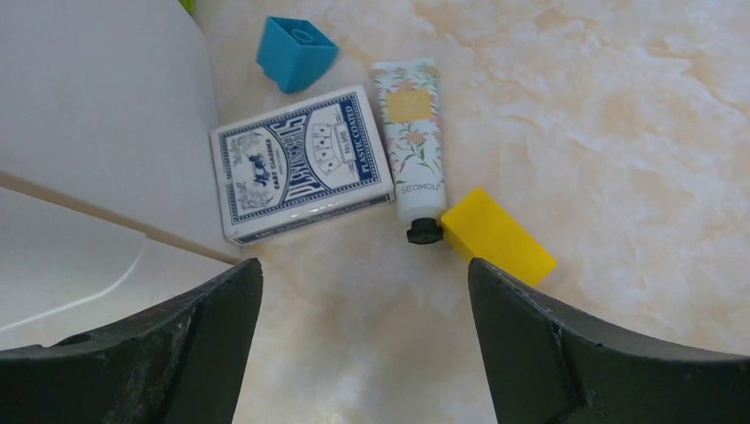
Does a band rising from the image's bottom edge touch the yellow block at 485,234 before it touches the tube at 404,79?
Yes.
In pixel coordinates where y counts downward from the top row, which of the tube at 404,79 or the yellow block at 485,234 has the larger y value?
The yellow block.
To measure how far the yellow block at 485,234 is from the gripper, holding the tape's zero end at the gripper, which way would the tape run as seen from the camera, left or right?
Right.
